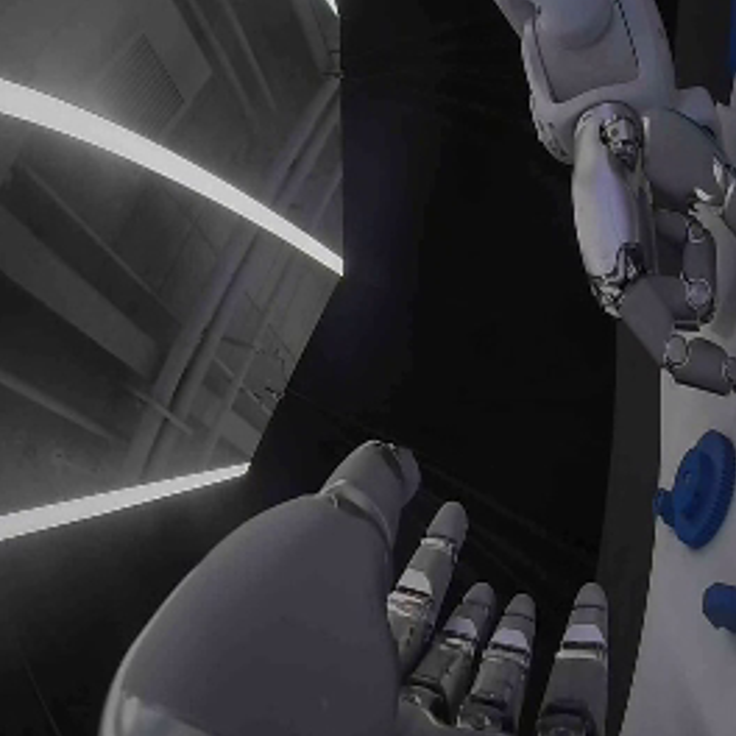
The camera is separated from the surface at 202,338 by 2.20 m.
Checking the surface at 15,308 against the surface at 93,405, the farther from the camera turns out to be the surface at 93,405.
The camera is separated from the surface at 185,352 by 2.12 m.
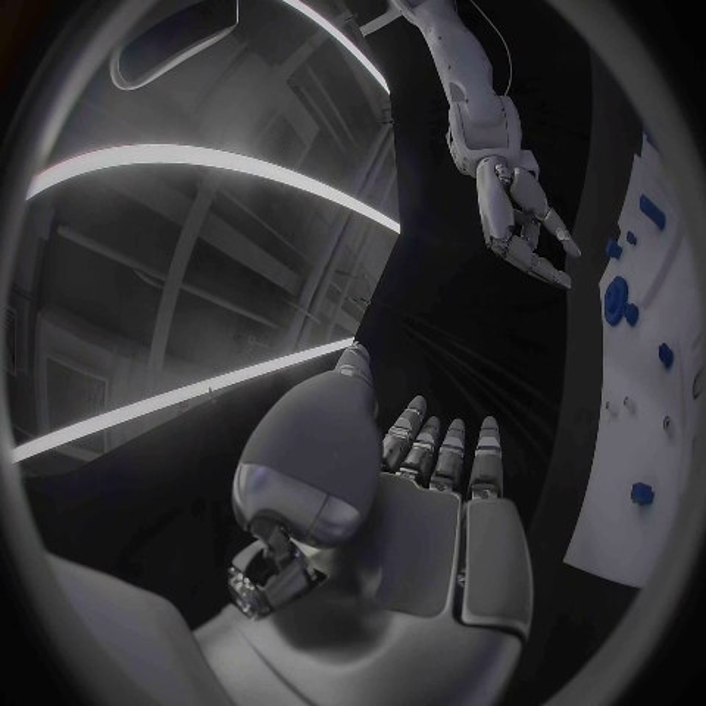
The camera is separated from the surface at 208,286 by 1.63 m.
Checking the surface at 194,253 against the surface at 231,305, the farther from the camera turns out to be the surface at 231,305.
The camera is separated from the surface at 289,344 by 2.29 m.
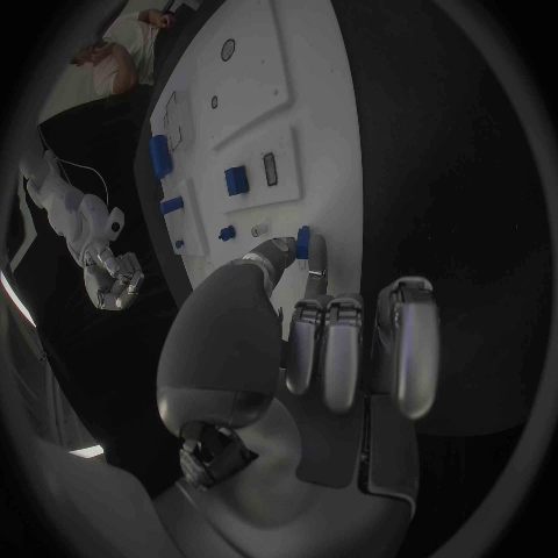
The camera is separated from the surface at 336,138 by 0.10 m.
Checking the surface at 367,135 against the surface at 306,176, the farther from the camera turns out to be the surface at 306,176.
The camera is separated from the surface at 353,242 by 0.12 m.
